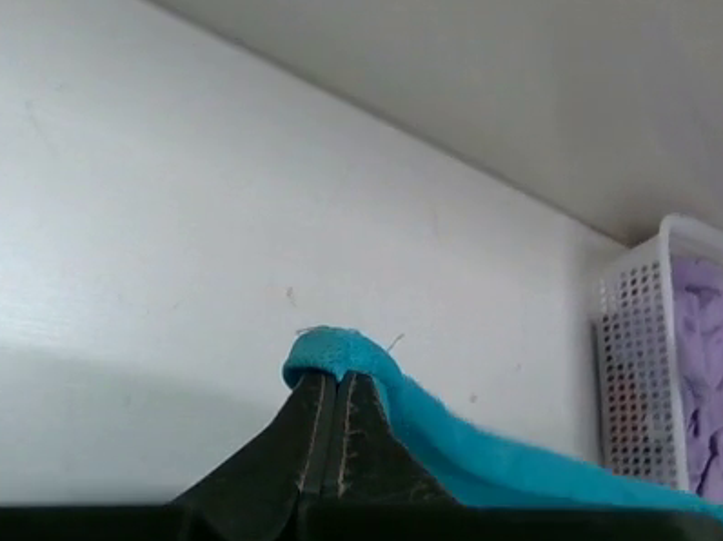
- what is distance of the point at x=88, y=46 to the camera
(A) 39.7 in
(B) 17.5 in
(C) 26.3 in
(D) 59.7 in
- (B) 17.5 in
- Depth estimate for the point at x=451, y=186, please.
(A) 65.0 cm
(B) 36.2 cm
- (A) 65.0 cm
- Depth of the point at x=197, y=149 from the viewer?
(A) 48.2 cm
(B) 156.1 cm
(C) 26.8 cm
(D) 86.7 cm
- (A) 48.2 cm
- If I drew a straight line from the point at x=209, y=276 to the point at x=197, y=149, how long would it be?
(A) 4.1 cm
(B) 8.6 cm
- (B) 8.6 cm
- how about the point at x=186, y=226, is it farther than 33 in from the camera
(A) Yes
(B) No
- (B) No
